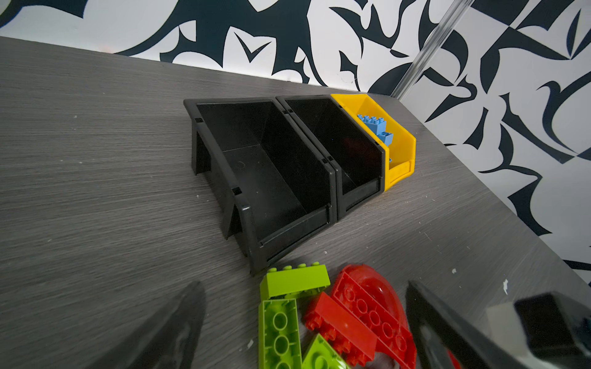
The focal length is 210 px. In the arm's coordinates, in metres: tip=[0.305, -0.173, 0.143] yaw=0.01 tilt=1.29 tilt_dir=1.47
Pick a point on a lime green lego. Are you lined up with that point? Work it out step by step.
Lime green lego: at (280, 351)
Where the gripper would land if lowered vertically: (248, 347)
Gap right in the image ≈ 0.024 m
Gap up in the image ≈ -0.004 m
Image right, in the arm's axes = (cos(yaw), sin(yaw)) = (cos(0.01), sin(0.01)) = (1.000, 0.010)
Image up, in the arm's axes = (-sin(yaw), cos(yaw)) = (-0.010, 1.000)
Move = gap right × image right + gap up × image up = 0.024 × (1.000, 0.010) + (-0.004) × (-0.010, 1.000) = (0.024, -0.004) m
Target = tip + move = (0.305, -0.173) + (0.024, -0.004) = (0.329, -0.177) m
Length of the move = √(0.024² + (-0.004)²) = 0.024 m
Lined up (within 0.02 m)? 0.024 ≥ 0.02, so no
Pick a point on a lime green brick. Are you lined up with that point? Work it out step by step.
Lime green brick: at (323, 355)
Where the gripper would land if lowered vertically: (248, 347)
Gap right in the image ≈ 0.064 m
Gap up in the image ≈ -0.005 m
Image right, in the arm's axes = (cos(yaw), sin(yaw)) = (cos(0.01), sin(0.01)) = (1.000, 0.010)
Image up, in the arm's axes = (-sin(yaw), cos(yaw)) = (-0.010, 1.000)
Move = gap right × image right + gap up × image up = 0.064 × (1.000, 0.010) + (-0.005) × (-0.010, 1.000) = (0.064, -0.004) m
Target = tip + move = (0.305, -0.173) + (0.064, -0.004) = (0.369, -0.177) m
Length of the move = √(0.064² + (-0.004)²) = 0.064 m
Lined up (within 0.02 m)? 0.064 ≥ 0.02, so no
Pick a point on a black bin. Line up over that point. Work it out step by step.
Black bin: at (271, 178)
Where the gripper would land if lowered vertically: (248, 347)
Gap right in the image ≈ 0.000 m
Gap up in the image ≈ 0.185 m
Image right, in the arm's axes = (cos(yaw), sin(yaw)) = (cos(0.01), sin(0.01)) = (1.000, 0.010)
Image up, in the arm's axes = (-sin(yaw), cos(yaw)) = (-0.010, 1.000)
Move = gap right × image right + gap up × image up = 0.000 × (1.000, 0.010) + 0.185 × (-0.010, 1.000) = (-0.002, 0.185) m
Target = tip + move = (0.305, -0.173) + (-0.002, 0.185) = (0.303, 0.012) m
Length of the move = √((-0.002)² + 0.185²) = 0.185 m
Already lined up (within 0.02 m)? 0.185 ≥ 0.02, so no
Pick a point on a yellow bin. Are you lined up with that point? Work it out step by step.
Yellow bin: at (358, 104)
Where the gripper would land if lowered vertically: (248, 347)
Gap right in the image ≈ 0.151 m
Gap up in the image ≈ 0.387 m
Image right, in the arm's axes = (cos(yaw), sin(yaw)) = (cos(0.01), sin(0.01)) = (1.000, 0.010)
Image up, in the arm's axes = (-sin(yaw), cos(yaw)) = (-0.010, 1.000)
Move = gap right × image right + gap up × image up = 0.151 × (1.000, 0.010) + 0.387 × (-0.010, 1.000) = (0.147, 0.389) m
Target = tip + move = (0.305, -0.173) + (0.147, 0.389) = (0.452, 0.216) m
Length of the move = √(0.147² + 0.389²) = 0.416 m
Lined up (within 0.02 m)? 0.416 ≥ 0.02, so no
